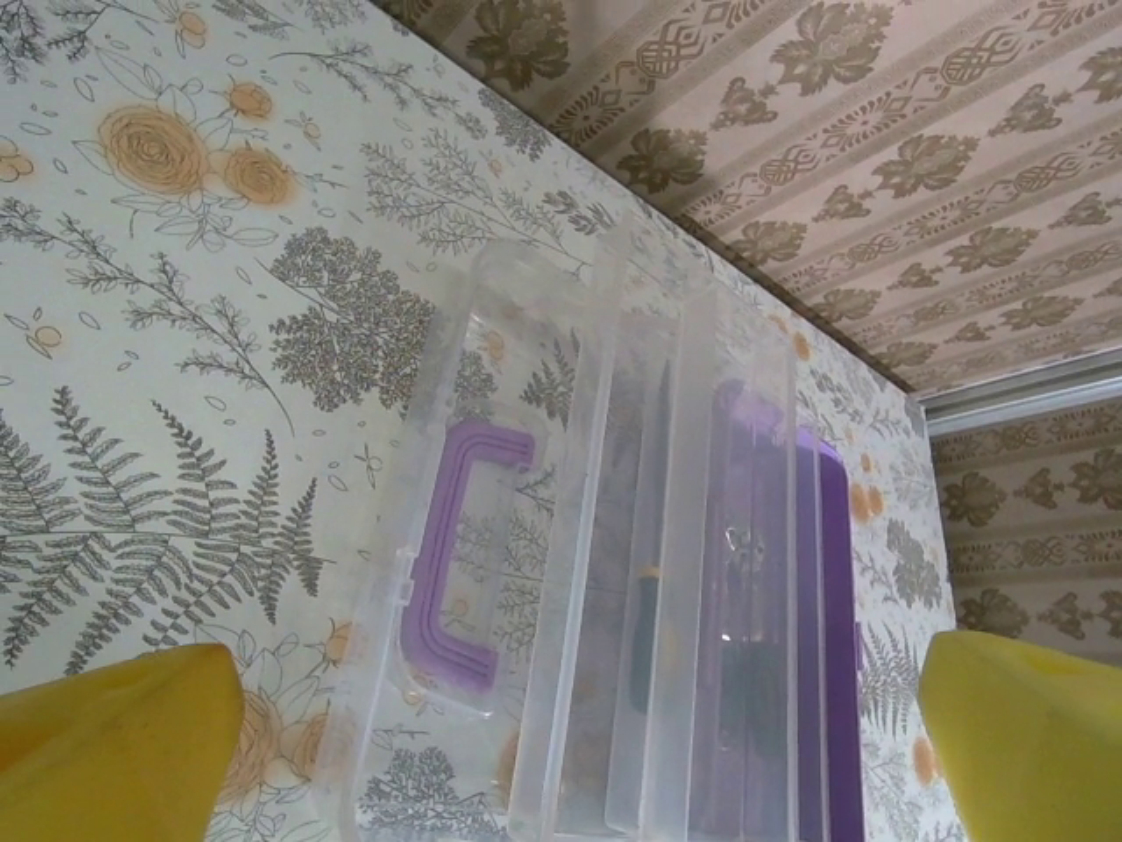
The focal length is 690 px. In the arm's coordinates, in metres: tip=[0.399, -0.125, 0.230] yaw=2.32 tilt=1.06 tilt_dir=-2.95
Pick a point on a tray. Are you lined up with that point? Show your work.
Tray: pixel (728, 456)
Where the gripper would land if lowered straight down: (161, 688)
Error right in the image ≈ 0.199 m
Error up in the image ≈ 0.103 m
Image right, in the arm's axes = (cos(yaw), sin(yaw)) = (cos(2.32), sin(2.32)) = (-0.681, 0.732)
Image up, in the arm's axes = (-sin(yaw), cos(yaw)) = (-0.732, -0.681)
Move = error right * image right + error up * image up = 0.199 * (-0.681, 0.732) + 0.103 * (-0.732, -0.681) = (-0.211, 0.076) m
New position = tip + move = (0.399, -0.125) + (-0.211, 0.076) = (0.188, -0.049) m
Length of the move = sqrt((-0.211)^2 + 0.076^2) = 0.224 m
Lined up (within 0.02 m)? 0.224 >= 0.02, so no
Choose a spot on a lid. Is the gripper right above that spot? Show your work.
Lid: pixel (526, 351)
Where the gripper would land if lowered straight down: (161, 688)
Error right in the image ≈ 0.157 m
Error up in the image ≈ 0.185 m
Image right, in the arm's axes = (cos(yaw), sin(yaw)) = (cos(2.32), sin(2.32)) = (-0.681, 0.732)
Image up, in the arm's axes = (-sin(yaw), cos(yaw)) = (-0.732, -0.681)
Move = error right * image right + error up * image up = 0.157 * (-0.681, 0.732) + 0.185 * (-0.732, -0.681) = (-0.242, -0.011) m
New position = tip + move = (0.399, -0.125) + (-0.242, -0.011) = (0.157, -0.136) m
Length of the move = sqrt((-0.242)^2 + (-0.011)^2) = 0.242 m
Lined up (within 0.02 m)? 0.242 >= 0.02, so no
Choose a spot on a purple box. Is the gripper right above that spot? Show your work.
Purple box: pixel (838, 649)
Where the gripper would land if lowered straight down: (161, 688)
Error right in the image ≈ 0.359 m
Error up in the image ≈ 0.021 m
Image right, in the arm's axes = (cos(yaw), sin(yaw)) = (cos(2.32), sin(2.32)) = (-0.681, 0.732)
Image up, in the arm's axes = (-sin(yaw), cos(yaw)) = (-0.732, -0.681)
Move = error right * image right + error up * image up = 0.359 * (-0.681, 0.732) + 0.021 * (-0.732, -0.681) = (-0.260, 0.248) m
New position = tip + move = (0.399, -0.125) + (-0.260, 0.248) = (0.139, 0.123) m
Length of the move = sqrt((-0.260)^2 + 0.248^2) = 0.359 m
Lined up (within 0.02 m)? 0.359 >= 0.02, so no
